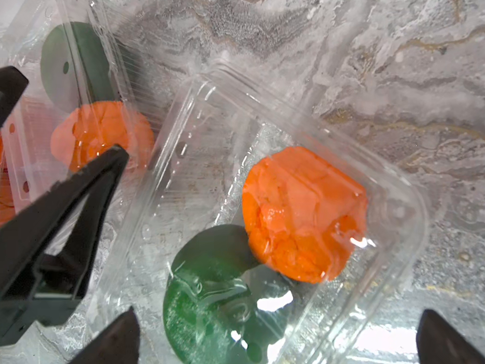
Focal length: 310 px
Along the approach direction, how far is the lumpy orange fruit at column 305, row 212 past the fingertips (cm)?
5.0
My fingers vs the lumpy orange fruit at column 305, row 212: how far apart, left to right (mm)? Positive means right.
14
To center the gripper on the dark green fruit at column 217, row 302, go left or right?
left
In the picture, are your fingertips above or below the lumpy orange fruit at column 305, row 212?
below
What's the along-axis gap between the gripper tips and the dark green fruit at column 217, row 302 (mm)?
37
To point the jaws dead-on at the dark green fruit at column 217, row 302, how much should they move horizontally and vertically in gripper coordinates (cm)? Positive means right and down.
(-2.6, 3.5)
